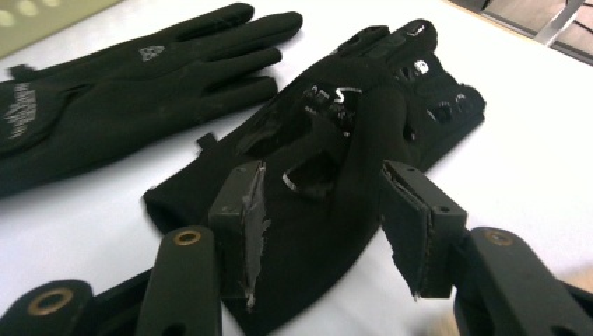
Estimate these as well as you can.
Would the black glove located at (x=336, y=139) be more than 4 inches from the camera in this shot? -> Yes.
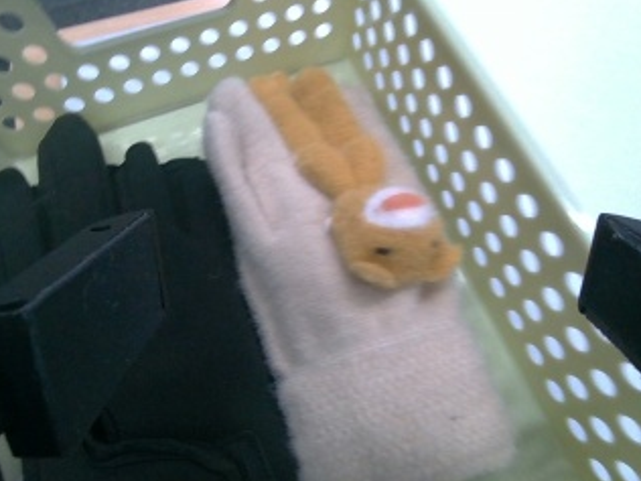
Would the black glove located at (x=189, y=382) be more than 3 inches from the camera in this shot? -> Yes.
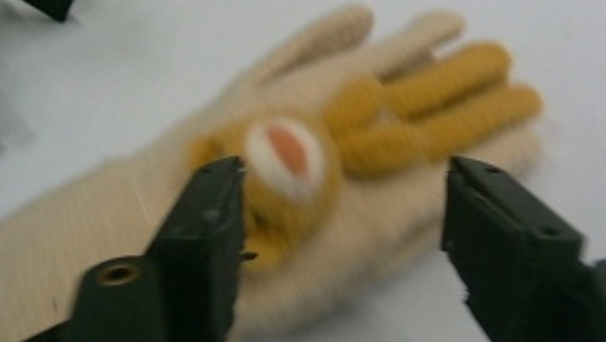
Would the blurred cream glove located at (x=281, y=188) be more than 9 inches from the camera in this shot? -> No.
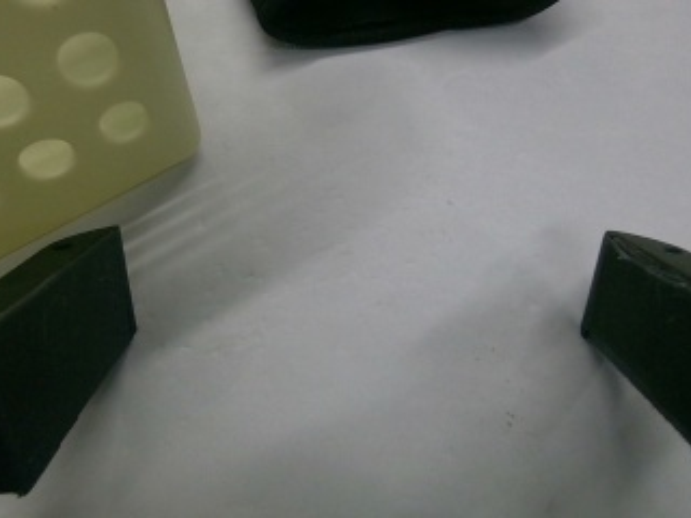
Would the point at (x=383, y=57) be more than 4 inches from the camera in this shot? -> Yes.
